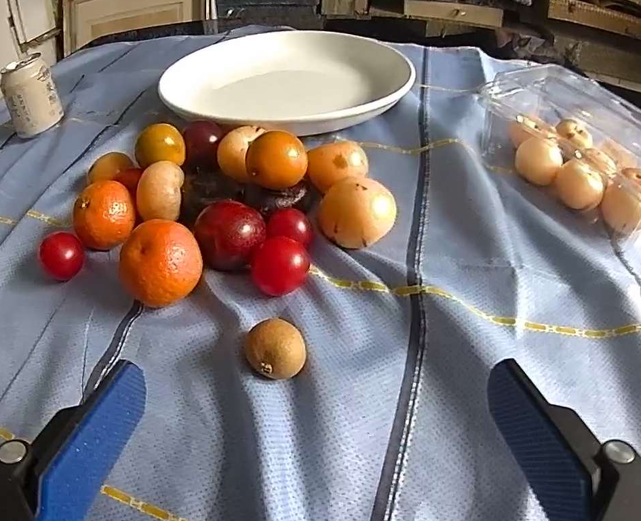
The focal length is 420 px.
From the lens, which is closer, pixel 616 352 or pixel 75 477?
pixel 75 477

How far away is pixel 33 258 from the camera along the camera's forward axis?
9.89 inches

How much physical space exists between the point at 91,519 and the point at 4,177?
0.350m

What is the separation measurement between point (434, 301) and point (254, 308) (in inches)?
3.86

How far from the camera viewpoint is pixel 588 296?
0.222 metres

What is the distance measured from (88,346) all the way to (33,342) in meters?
0.043

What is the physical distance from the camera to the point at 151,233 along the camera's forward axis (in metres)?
0.207

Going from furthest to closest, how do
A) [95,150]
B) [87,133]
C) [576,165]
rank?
[87,133]
[95,150]
[576,165]

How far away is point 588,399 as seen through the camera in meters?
0.175

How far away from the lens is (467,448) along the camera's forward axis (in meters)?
0.167

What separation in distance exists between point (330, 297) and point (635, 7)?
155.7 cm

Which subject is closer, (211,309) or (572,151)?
(211,309)

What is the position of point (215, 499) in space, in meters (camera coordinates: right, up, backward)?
(-0.045, -0.103, -0.154)

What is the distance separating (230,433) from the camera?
0.574 ft

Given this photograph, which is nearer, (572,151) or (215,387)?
(215,387)

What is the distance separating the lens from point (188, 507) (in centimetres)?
15.0

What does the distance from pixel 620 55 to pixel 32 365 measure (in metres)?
1.701

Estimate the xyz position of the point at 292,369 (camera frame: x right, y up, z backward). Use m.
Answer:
(-0.013, -0.050, -0.187)

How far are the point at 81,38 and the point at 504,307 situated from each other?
173.7 cm

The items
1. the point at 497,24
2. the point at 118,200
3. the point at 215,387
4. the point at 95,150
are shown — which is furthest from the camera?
the point at 497,24

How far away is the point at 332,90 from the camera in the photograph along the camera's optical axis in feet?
1.339

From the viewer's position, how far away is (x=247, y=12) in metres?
1.314

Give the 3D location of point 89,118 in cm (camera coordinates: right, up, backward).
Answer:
(-26.3, 16.0, -40.3)
